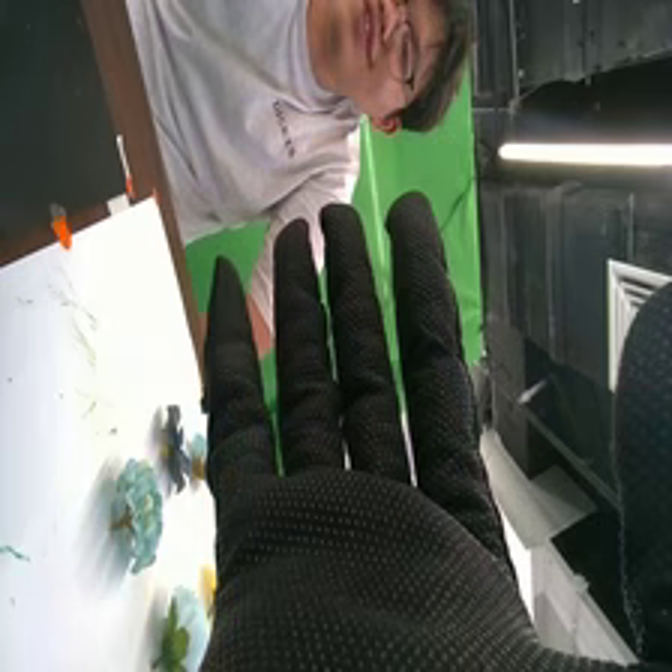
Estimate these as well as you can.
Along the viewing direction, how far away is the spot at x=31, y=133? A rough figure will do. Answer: 0.2 meters.
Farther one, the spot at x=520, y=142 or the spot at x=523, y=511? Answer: The spot at x=523, y=511.
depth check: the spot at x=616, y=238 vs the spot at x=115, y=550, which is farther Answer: The spot at x=616, y=238.
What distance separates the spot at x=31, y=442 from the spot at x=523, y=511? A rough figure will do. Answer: 3.1 meters.
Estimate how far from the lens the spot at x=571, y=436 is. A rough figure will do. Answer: 2.3 meters.
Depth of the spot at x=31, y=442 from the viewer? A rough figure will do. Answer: 0.2 meters.
